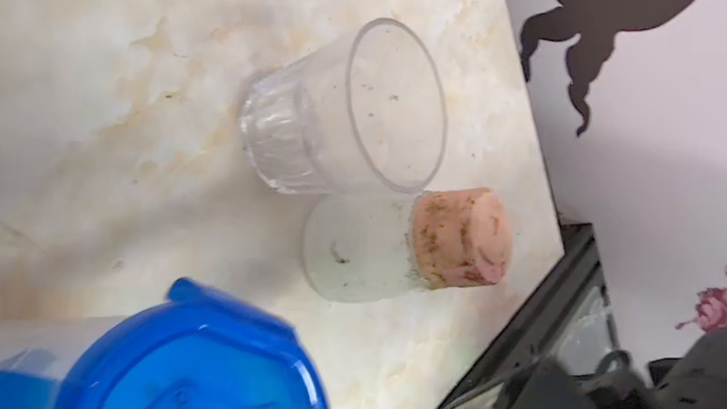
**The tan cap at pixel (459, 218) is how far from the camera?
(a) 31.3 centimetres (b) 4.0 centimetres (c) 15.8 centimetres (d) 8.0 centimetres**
(a) 31.3 centimetres

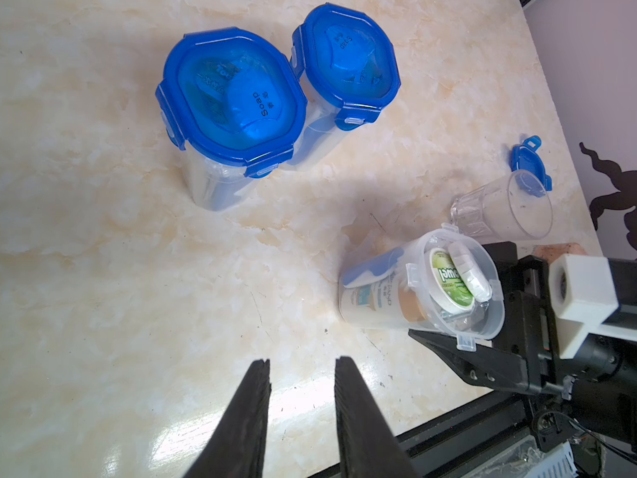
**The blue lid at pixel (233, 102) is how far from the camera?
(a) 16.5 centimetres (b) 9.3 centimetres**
(a) 16.5 centimetres

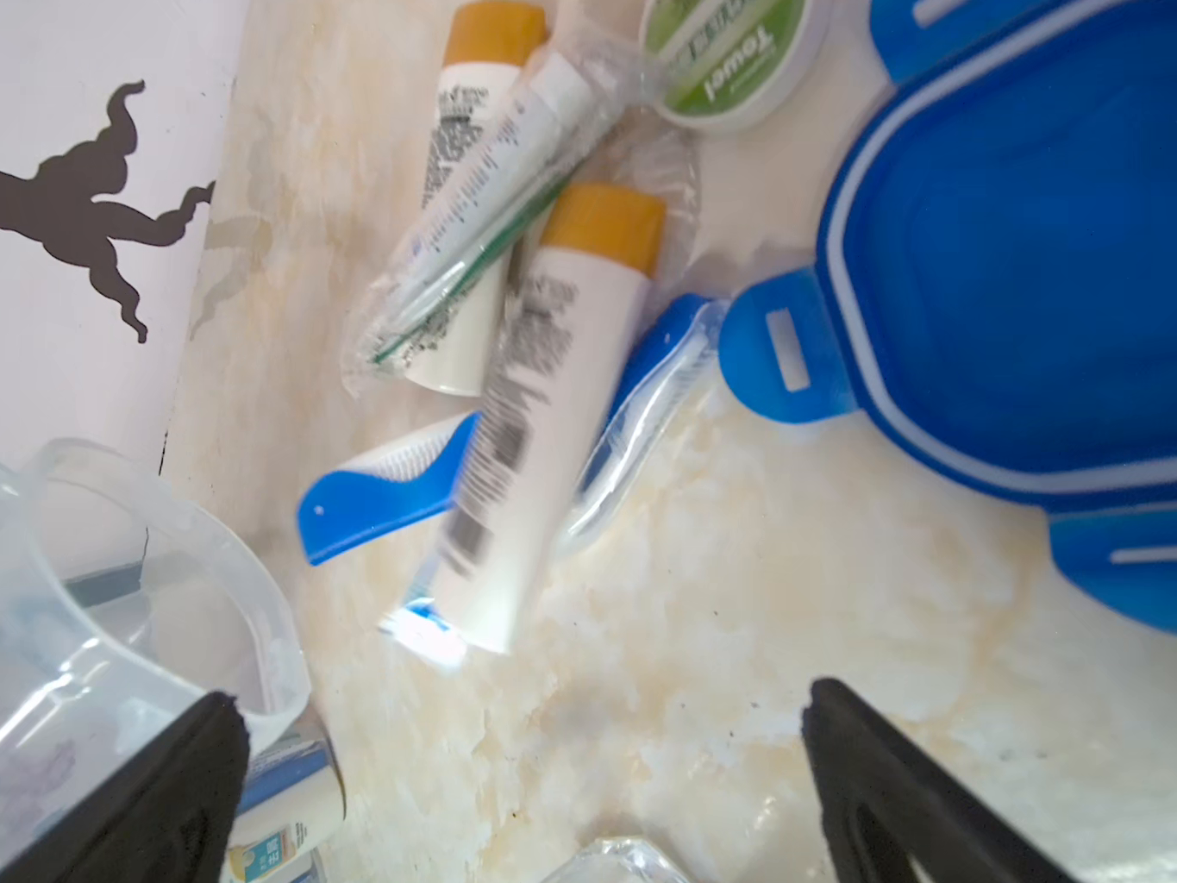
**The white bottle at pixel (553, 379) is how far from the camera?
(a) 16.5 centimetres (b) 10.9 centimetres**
(a) 16.5 centimetres

